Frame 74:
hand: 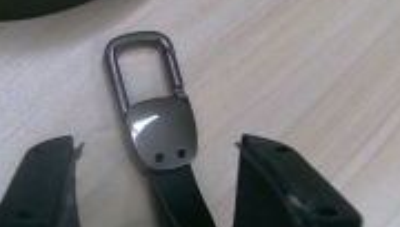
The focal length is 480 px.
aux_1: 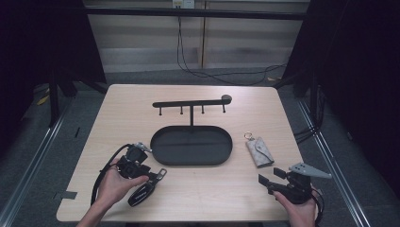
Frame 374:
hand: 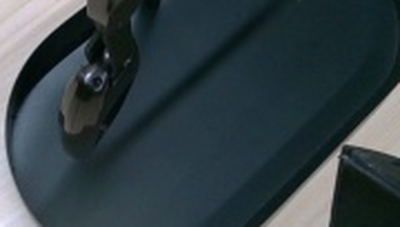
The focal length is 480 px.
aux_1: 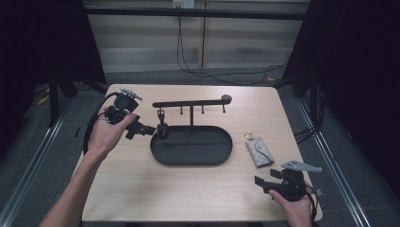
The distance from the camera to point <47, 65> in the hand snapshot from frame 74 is 0.141 m.
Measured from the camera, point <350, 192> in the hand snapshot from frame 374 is 0.097 m away.
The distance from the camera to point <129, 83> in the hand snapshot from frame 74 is 0.148 m.
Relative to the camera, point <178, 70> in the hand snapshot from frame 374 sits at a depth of 0.305 m.
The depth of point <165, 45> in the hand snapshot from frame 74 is 0.152 m.
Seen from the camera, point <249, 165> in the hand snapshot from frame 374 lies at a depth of 0.296 m.
